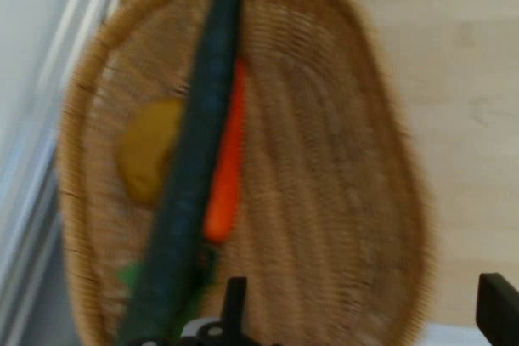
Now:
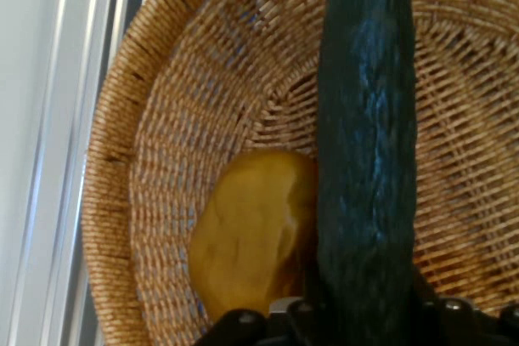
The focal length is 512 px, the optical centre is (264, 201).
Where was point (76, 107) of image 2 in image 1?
[63, 73]
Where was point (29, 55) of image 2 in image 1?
[39, 37]
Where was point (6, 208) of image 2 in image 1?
[0, 131]
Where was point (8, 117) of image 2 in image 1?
[15, 73]
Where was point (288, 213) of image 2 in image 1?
[171, 128]
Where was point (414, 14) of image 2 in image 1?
[263, 45]
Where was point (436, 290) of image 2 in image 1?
[246, 188]
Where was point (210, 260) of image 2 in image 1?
[125, 149]
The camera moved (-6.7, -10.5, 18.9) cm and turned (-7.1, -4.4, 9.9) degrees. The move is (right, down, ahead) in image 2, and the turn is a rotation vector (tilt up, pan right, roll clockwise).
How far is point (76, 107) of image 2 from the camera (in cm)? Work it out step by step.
Match in image 1: (63, 73)
Lens distortion: small
Corrected for the turn = (63, 73) rotated by (7.1, 4.4, -9.9) degrees = (77, 42)
Shift in y = 42 − 107 = -65 px
Pixels from centre = 42 − 201 = -159 px
Depth = (focal length × move down − pixels from centre × move ahead) ÷ shift = (512 × (-10.5) − (-159) × 18.9) ÷ (-65) = (-5376 − (-3005.1)) ÷ (-65) = -2370.9 ÷ (-65) = 36.5 cm
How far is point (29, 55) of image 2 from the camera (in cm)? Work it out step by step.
Match in image 1: (39, 37)
Lens distortion: small
Corrected for the turn = (39, 37) rotated by (7.1, 4.4, -9.9) degrees = (46, 10)
Shift in y = 10 − 55 = -45 px
Pixels from centre = 10 − 201 = -191 px
Depth = (focal length × move down − pixels from centre × move ahead) ÷ shift = (512 × (-10.5) − (-191) × 18.9) ÷ (-45) = (-5376 − (-3609.9)) ÷ (-45) = -1766.1 ÷ (-45) = 39.2 cm
